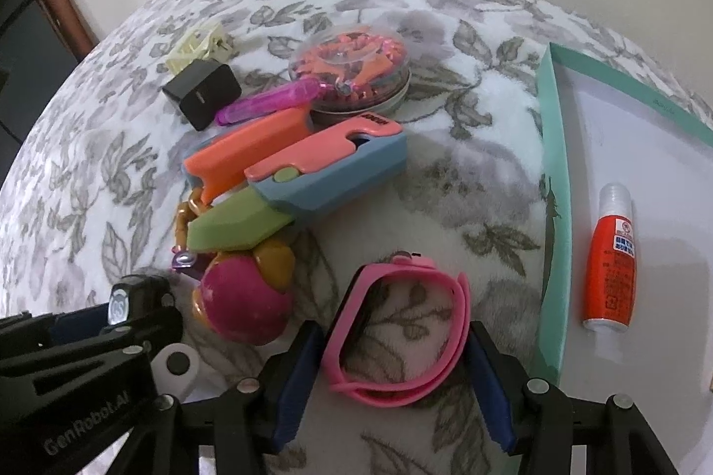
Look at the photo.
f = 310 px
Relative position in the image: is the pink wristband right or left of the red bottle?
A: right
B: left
B
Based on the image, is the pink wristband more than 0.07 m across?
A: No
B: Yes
A
